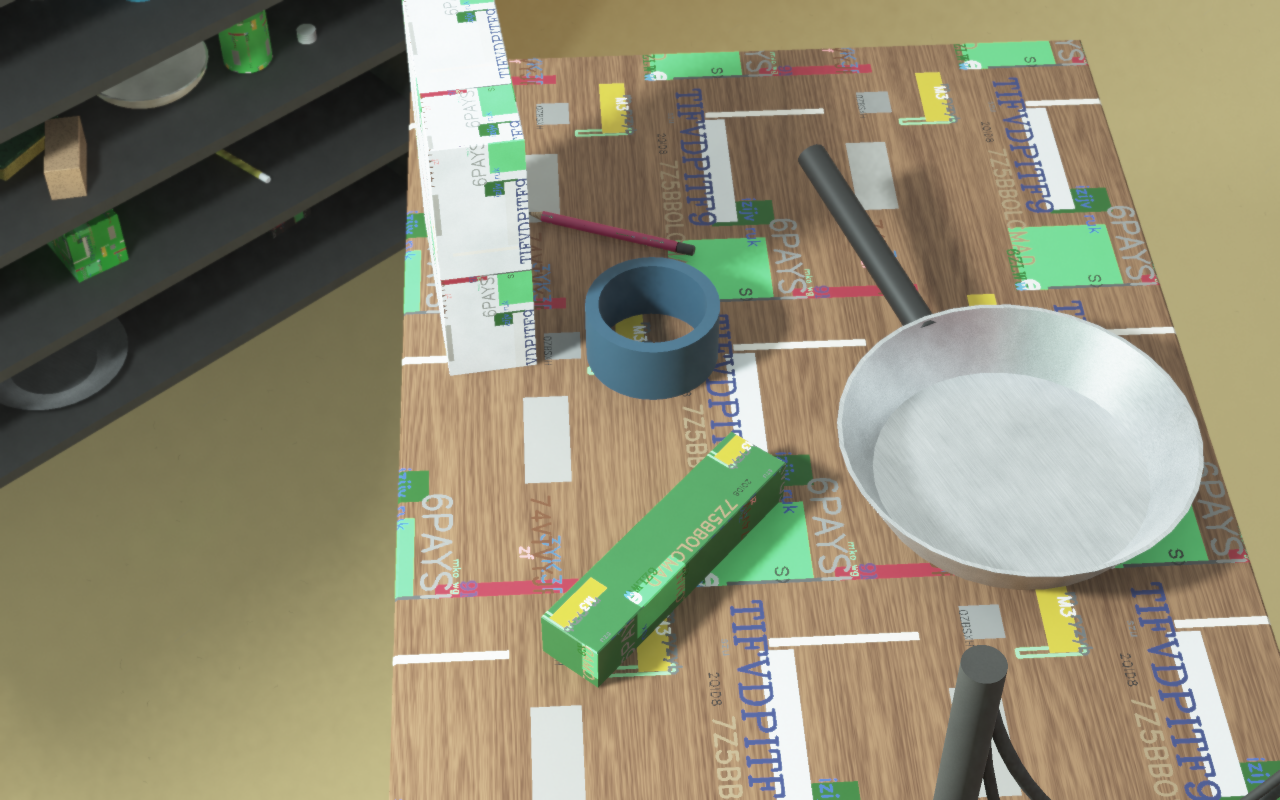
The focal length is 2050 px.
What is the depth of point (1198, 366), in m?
2.720
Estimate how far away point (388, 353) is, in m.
2.736
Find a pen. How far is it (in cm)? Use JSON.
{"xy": [615, 232], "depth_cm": 154.0}
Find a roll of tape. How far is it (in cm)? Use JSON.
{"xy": [652, 296], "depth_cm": 147.9}
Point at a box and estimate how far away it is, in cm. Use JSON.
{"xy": [472, 182], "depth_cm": 132.2}
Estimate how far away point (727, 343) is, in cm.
147.2
